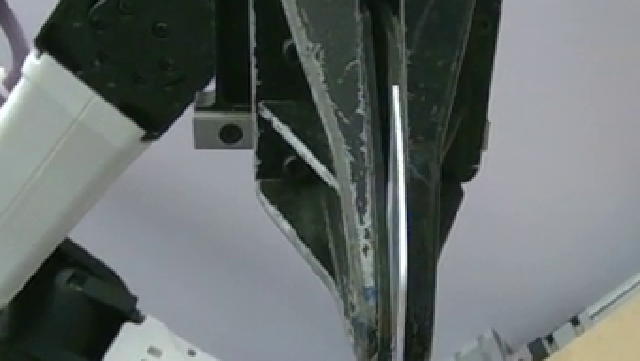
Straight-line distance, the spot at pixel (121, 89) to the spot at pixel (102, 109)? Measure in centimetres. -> 1.6
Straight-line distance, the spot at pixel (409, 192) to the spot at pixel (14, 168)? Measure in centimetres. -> 26.3
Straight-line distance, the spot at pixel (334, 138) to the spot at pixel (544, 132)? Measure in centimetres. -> 58.4
